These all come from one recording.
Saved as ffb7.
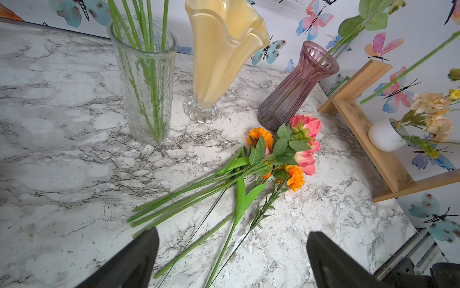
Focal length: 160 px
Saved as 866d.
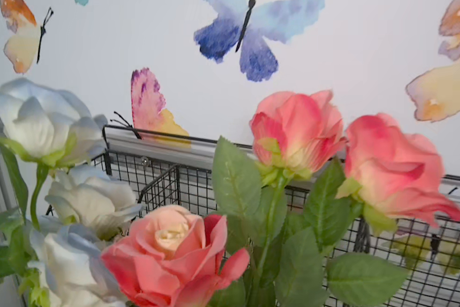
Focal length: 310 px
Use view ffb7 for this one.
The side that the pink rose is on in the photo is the right.
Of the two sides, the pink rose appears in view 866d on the right.
